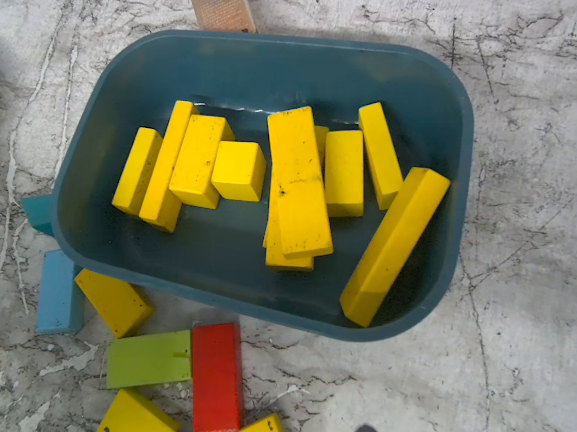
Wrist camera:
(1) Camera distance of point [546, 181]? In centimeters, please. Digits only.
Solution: 26.6
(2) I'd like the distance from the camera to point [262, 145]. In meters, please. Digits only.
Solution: 0.306
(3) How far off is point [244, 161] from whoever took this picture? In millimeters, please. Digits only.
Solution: 270
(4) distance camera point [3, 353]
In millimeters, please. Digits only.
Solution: 289
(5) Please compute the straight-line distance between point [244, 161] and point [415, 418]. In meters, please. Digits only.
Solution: 0.186
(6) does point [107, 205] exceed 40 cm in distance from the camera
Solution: no
